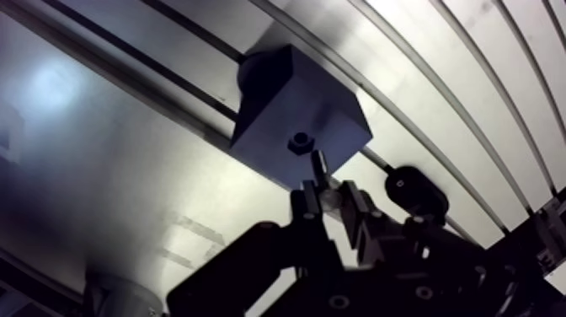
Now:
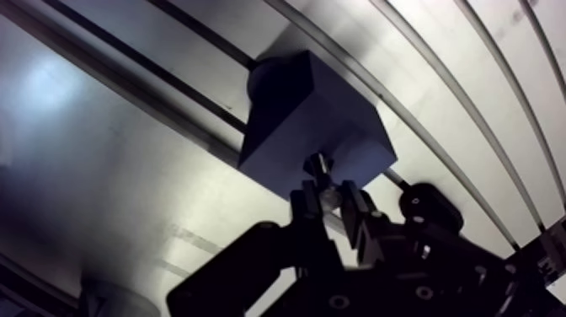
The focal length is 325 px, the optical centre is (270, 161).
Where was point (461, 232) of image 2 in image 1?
[448, 214]
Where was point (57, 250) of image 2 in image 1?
[62, 244]
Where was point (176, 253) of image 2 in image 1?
[176, 240]
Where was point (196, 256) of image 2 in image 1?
[196, 243]
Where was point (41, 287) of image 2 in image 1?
[46, 283]
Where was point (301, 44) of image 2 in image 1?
[284, 39]
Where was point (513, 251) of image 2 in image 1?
[502, 235]
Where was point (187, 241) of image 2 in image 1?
[186, 228]
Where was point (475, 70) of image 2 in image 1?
[448, 57]
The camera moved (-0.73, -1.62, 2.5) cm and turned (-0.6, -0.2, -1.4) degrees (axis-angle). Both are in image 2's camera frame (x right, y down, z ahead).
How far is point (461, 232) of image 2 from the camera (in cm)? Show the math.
Match in image 1: (448, 214)
Lens distortion: too large to triangulate
Depth by eye: about 34.3 cm
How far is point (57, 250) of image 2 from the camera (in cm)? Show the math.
Match in image 1: (62, 244)
Lens distortion: too large to triangulate
Depth by eye: about 40.3 cm
